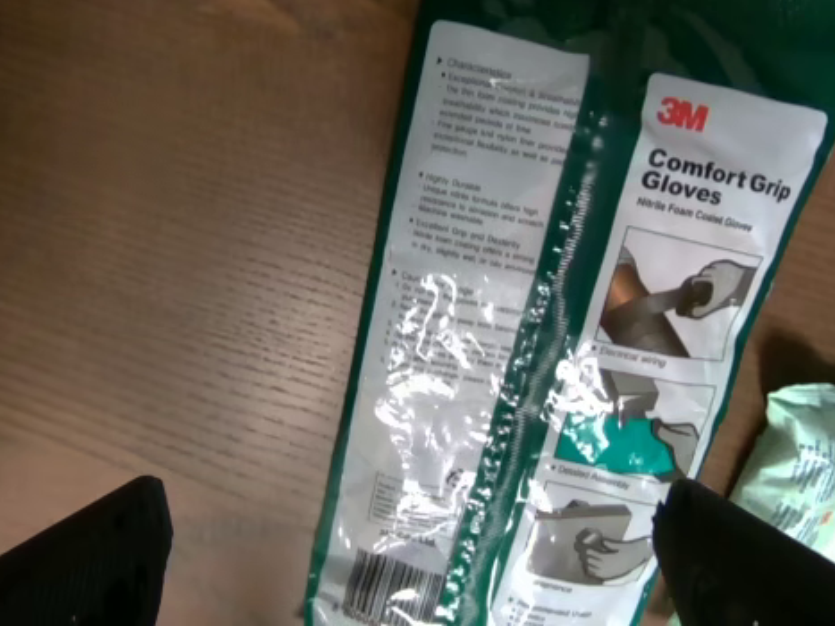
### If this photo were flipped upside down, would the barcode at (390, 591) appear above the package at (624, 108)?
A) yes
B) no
A

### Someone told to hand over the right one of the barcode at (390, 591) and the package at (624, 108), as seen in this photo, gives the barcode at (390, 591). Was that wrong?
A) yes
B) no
A

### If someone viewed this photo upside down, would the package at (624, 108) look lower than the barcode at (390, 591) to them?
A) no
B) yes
B

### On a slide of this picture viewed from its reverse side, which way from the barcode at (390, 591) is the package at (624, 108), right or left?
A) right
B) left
B

